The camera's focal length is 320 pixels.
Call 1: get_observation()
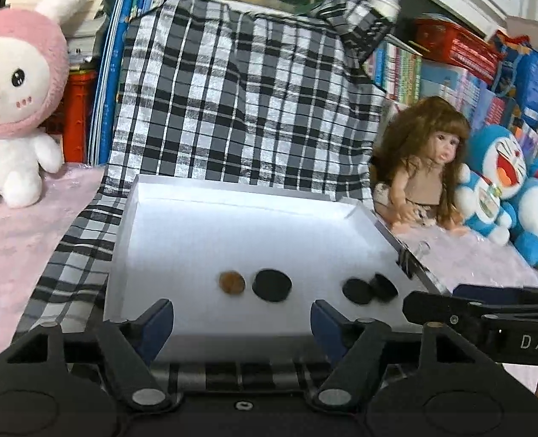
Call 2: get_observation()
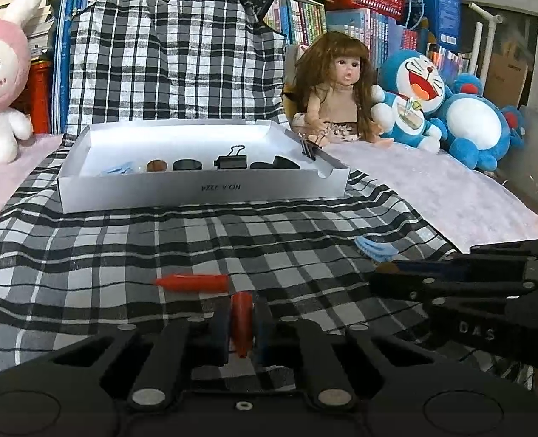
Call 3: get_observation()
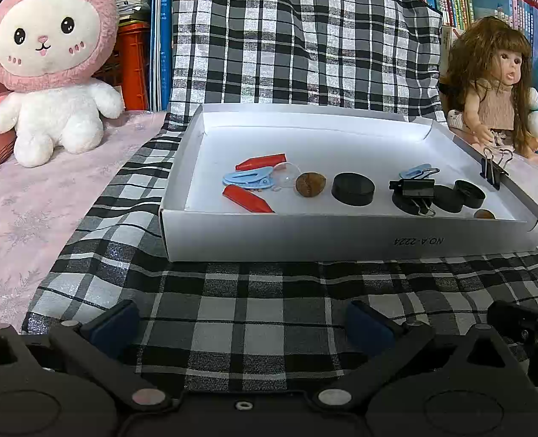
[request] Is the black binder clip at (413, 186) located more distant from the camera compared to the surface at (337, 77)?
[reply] Nope
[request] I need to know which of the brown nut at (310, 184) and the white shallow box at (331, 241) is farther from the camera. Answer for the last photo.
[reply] The brown nut
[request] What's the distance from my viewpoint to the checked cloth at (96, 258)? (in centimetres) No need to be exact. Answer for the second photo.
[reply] About 20 centimetres
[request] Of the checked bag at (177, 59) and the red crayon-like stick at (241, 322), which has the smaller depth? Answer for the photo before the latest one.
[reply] The red crayon-like stick
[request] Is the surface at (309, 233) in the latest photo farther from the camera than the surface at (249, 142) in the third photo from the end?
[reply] Nope
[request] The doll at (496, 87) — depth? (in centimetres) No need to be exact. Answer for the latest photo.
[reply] About 38 centimetres
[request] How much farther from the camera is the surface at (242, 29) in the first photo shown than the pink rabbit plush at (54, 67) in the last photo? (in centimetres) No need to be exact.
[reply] 14 centimetres
